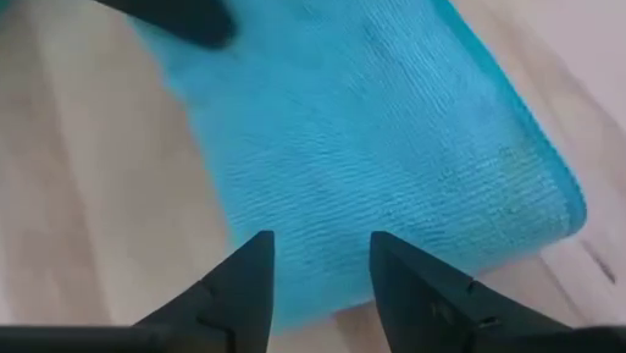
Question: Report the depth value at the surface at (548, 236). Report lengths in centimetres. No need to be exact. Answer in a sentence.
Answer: The depth is 12cm.

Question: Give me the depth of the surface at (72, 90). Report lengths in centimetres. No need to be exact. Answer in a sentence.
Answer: It's 21cm away.

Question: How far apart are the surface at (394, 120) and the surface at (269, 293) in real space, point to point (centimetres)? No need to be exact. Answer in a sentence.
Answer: My estimate is 7cm.

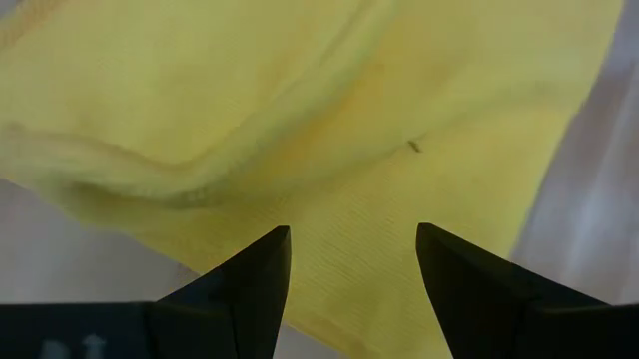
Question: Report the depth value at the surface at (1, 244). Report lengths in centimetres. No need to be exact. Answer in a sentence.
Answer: The depth is 10cm.

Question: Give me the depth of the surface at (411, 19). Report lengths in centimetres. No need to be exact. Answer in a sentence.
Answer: It's 15cm away.

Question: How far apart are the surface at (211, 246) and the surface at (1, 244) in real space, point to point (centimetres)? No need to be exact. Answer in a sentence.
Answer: My estimate is 6cm.

